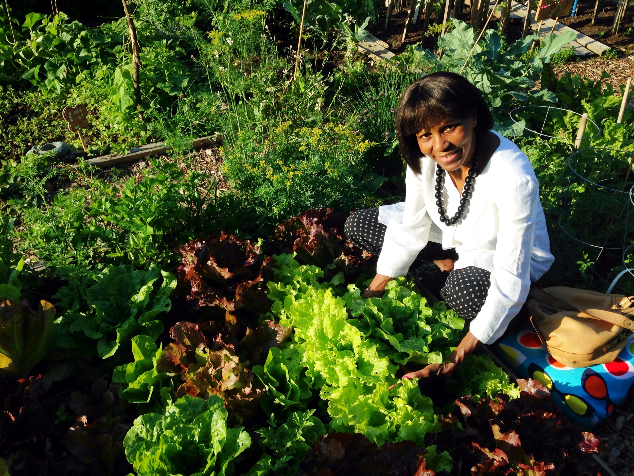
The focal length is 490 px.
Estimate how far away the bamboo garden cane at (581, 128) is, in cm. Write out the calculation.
Endpoints: (585, 112), (575, 149)
Physical span ≈ 26.9 cm
Span in the image = √((585 - 575)² + (149 - 112)²) = 38 px
Distance from the camera = focal length × physical span / span in the image = 490 × 26.9 / 38 = 346.9 cm
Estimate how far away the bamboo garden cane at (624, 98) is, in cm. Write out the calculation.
Endpoints: (630, 77), (618, 123)
Physical span ≈ 35.1 cm
Span in the image = √((630 - 618)² + (123 - 77)²) = 48 px
Distance from the camera = focal length × physical span / span in the image = 490 × 35.1 / 48 = 358.3 cm
